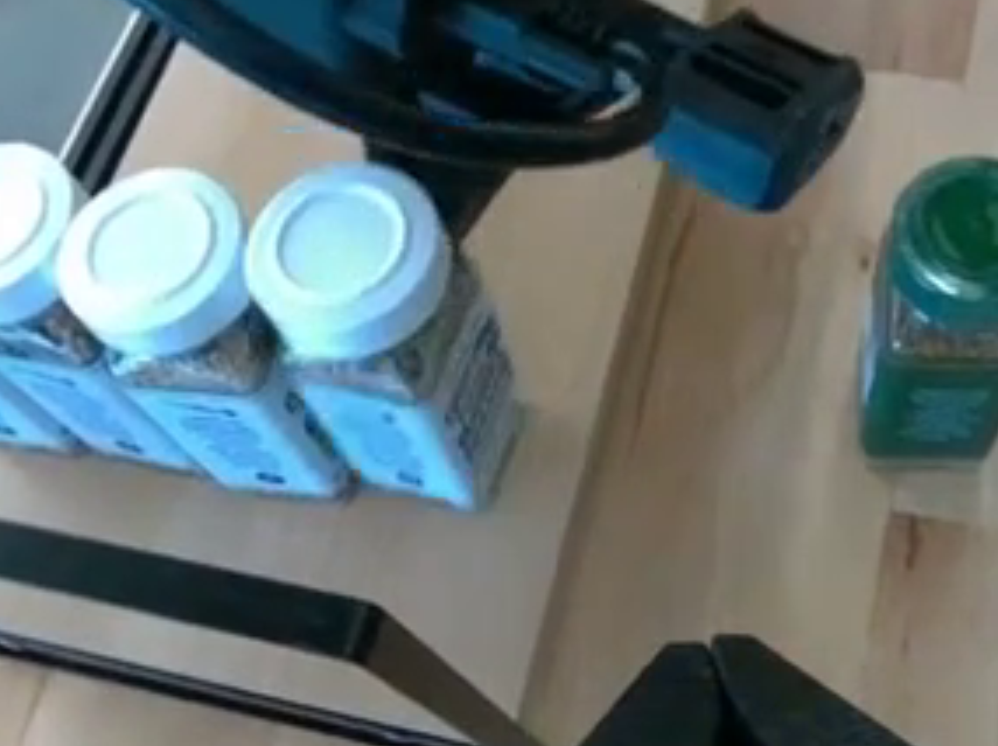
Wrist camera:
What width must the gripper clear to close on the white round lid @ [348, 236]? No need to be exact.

4 centimetres

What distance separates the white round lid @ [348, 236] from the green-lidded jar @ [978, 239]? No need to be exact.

16 centimetres

